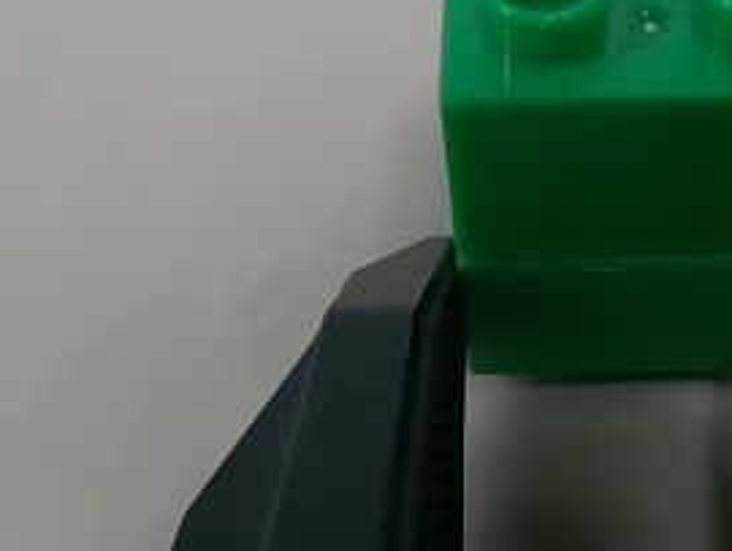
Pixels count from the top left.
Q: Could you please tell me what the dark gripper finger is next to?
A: A green toy brick
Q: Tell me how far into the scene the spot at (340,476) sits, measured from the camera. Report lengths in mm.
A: Roughly 67 millimeters.
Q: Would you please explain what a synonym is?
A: A synonym is a word that has the same or nearly the same meaning as another word.
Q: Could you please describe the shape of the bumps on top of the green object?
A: The bumps on top are round studs.
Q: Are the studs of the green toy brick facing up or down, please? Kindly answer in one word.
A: Up
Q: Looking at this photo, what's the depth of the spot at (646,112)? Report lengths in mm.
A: Close to 77 millimeters.
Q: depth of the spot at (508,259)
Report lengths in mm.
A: Approximately 93 millimeters.
